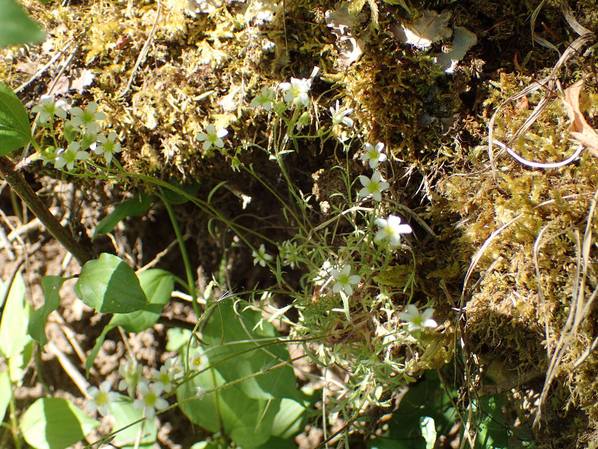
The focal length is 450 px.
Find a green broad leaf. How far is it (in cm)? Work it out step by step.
Pixel: (142, 317)
Opposite edges: (85, 368), (172, 276)
Apparent size = sqrt((172 - 85)^2 + (368 - 276)^2) = 127 px
Physical size ≈ 5.0 cm
Depth = focal length * physical size / apparent size = 450 * 5.0 / 127 = 17.7 cm
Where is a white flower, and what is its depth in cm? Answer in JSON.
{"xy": [150, 399], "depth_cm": 13.2}
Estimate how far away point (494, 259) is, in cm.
13.6
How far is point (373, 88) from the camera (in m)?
0.15
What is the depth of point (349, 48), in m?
0.15
